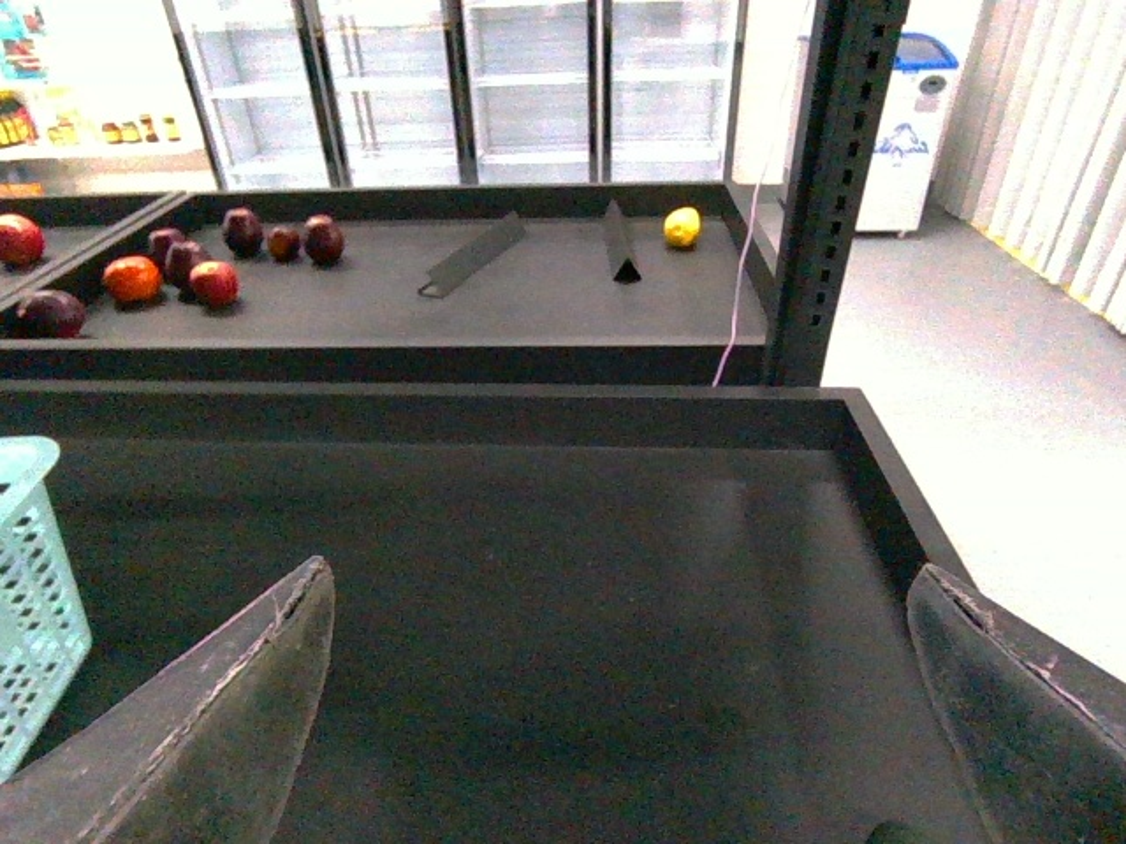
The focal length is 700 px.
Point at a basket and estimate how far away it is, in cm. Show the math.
Location: (34, 581)
Opposite edges: (45, 438), (45, 723)
Size in pixels = 723 - 438 = 285 px
Actual size ~ 21.1 cm
Distance from the camera = focal length * actual size / size in pixels = 700 * 21.1 / 285 = 51.8 cm
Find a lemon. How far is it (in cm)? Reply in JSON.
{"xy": [679, 229], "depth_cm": 132.7}
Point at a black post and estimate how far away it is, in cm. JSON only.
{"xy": [827, 192], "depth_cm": 67.3}
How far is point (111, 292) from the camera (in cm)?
120.3
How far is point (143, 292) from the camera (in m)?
1.201
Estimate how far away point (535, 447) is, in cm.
82.1
